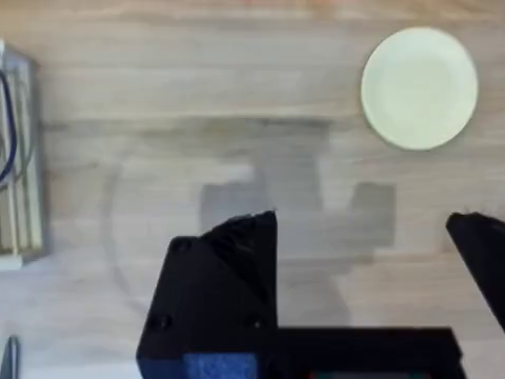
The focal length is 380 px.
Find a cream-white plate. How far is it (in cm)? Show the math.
Position in the image: (420, 75)
Opposite edges: (419, 27), (419, 150)
Apparent span = 150 − 27 = 123 px
Physical span ≈ 11.8 cm
Distance = focal length × physical span ÷ apparent span = 380 × 11.8 ÷ 123 = 36.5 cm
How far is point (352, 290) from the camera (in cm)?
38.5
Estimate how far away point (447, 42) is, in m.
0.373
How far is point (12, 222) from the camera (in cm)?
35.1
